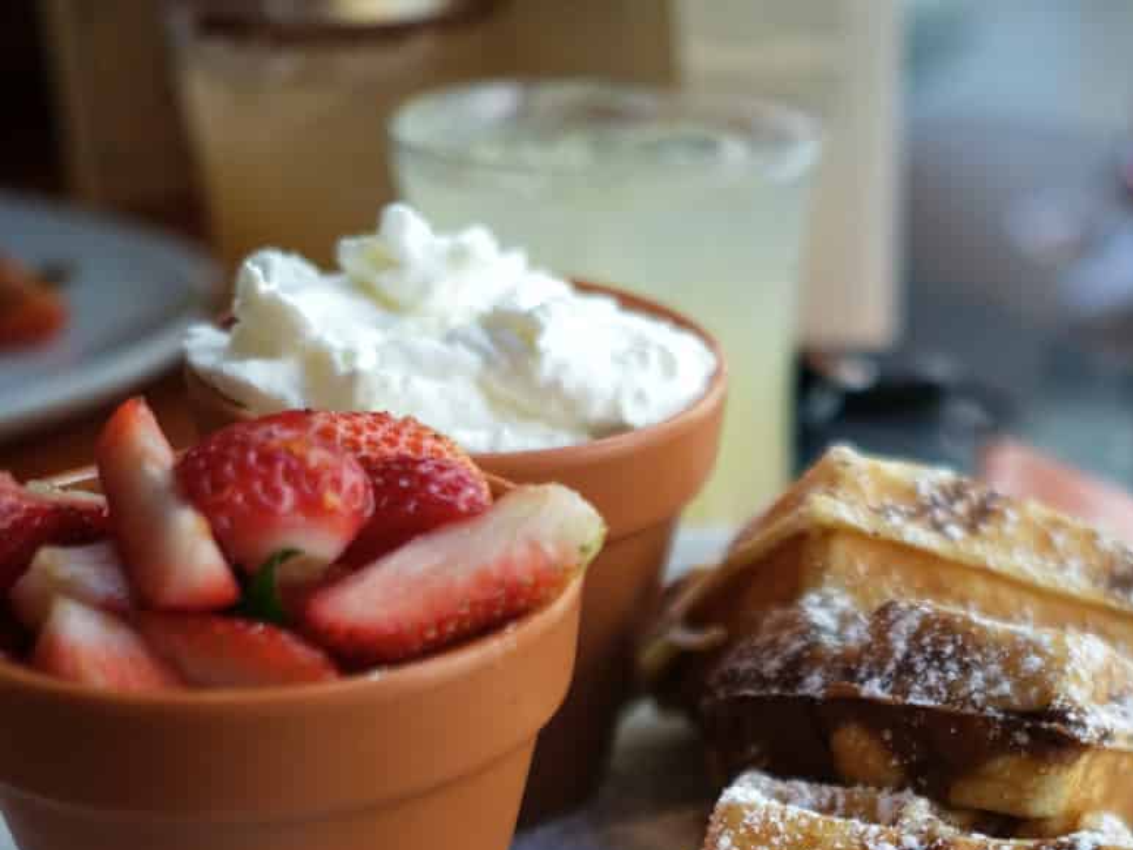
1. Identify the one closer to the camera: the sliced strawberry @ (458, 579) or the glass of lemonade @ (643, 223).
The sliced strawberry.
2. Tell me if the terracotta pot @ (623, 565) is wider than 3 cm. Reply YES or NO.
YES.
3. Measure the sliced strawberry @ (458, 579) for me, longest side. No need to be exact.
4 cm.
